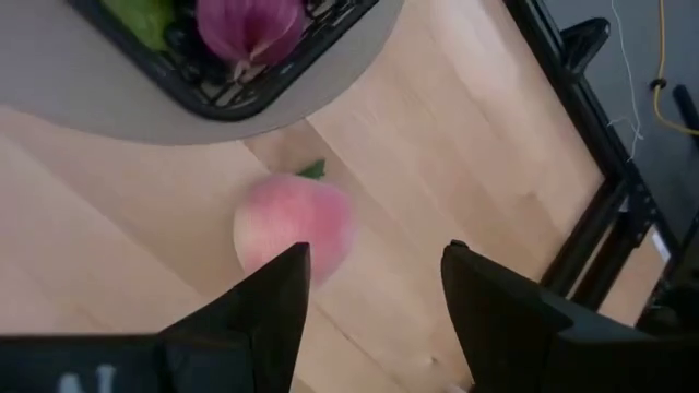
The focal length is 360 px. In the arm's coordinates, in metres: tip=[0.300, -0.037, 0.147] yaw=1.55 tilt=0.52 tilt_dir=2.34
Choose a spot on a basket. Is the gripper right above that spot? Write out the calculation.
Basket: at (229, 102)
Going straight down, the gripper lands at: (283, 222)
Gap right in the picture ~ -0.038 m
Gap up in the picture ~ 0.082 m
Picture right, in the arm's axes = (cos(yaw), sin(yaw)) = (cos(1.55), sin(1.55)) = (0.021, 1.000)
Picture up, in the arm's axes = (-sin(yaw), cos(yaw)) = (-1.000, 0.021)
Move = gap right * picture right + gap up * picture up = -0.038 * (0.021, 1.000) + 0.082 * (-1.000, 0.021) = (-0.083, -0.036) m
New position = tip + move = (0.300, -0.037) + (-0.083, -0.036) = (0.217, -0.073) m
Length of the move = sqrt((-0.083)**2 + (-0.036)**2) = 0.090 m
Lined up (within 0.02 m)? 0.090 >= 0.02, so no
